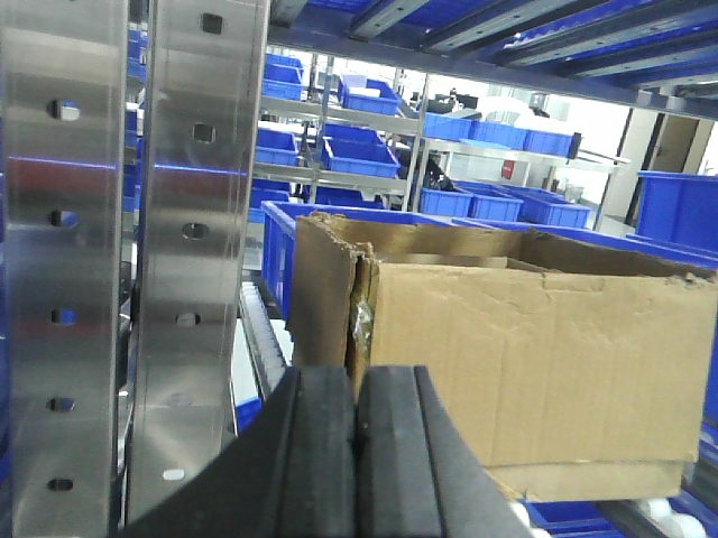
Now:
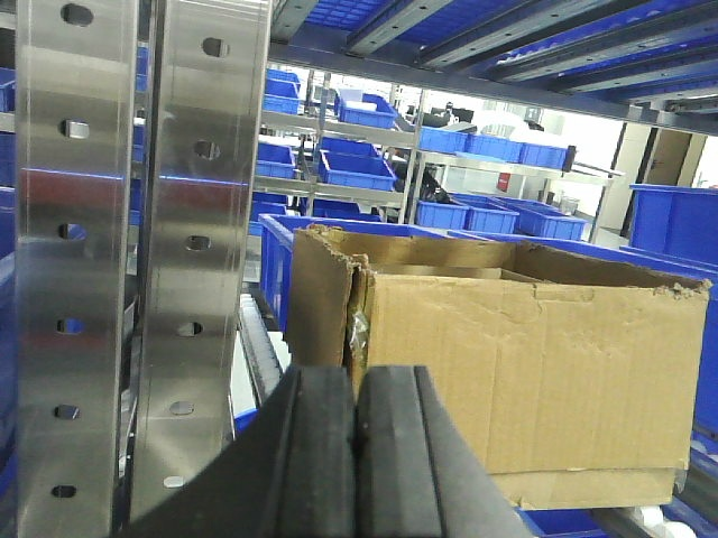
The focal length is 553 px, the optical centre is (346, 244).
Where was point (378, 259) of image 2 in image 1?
[382, 247]
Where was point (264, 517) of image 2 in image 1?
on the gripper
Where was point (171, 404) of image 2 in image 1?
[170, 393]
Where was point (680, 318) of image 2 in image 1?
[691, 309]
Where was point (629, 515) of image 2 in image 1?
[636, 506]
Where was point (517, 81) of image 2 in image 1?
[525, 65]
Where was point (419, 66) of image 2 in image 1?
[424, 50]
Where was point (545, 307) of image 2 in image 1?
[554, 297]
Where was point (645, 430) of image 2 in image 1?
[654, 422]
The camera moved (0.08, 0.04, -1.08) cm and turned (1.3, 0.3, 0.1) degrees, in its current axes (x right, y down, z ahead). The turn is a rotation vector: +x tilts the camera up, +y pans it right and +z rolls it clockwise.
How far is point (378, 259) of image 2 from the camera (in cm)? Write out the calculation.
Same point in image 1: (382, 247)
Lens distortion: small
With the camera's turn undone = (382, 247) rotated by (-1.3, -0.3, -0.1) degrees = (379, 259)
Disparity in x = 379 - 378 = 1 px, too small to triangulate
Depth ≈ 69.3 cm
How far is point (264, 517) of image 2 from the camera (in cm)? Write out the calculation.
Same point in image 1: it moves with the camera, so can't triangulate
Depth ≈ 6.8 cm
